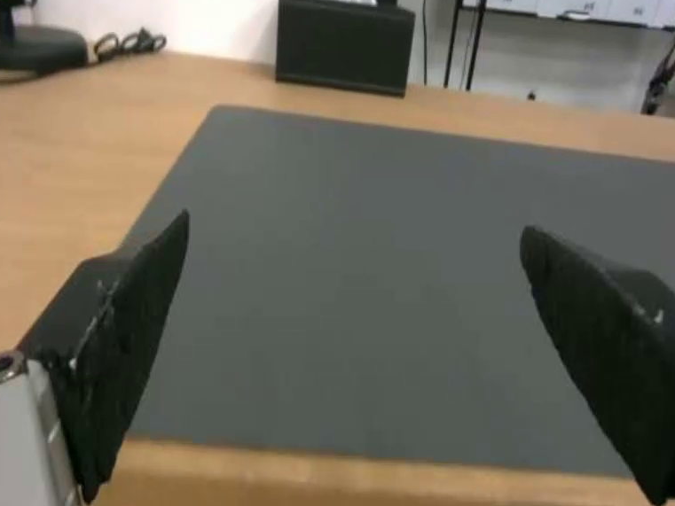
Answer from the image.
1. nearer the camera? the spot at pixel 439,500 or the spot at pixel 421,253
spot at pixel 439,500
2. Is the spot at pixel 272,105 in front of the spot at pixel 292,284, as seen from the camera?
no
3. Tell me the distance from the viewpoint to the spot at pixel 357,333. Answer in centimeters. Leave out the unit.
23.6
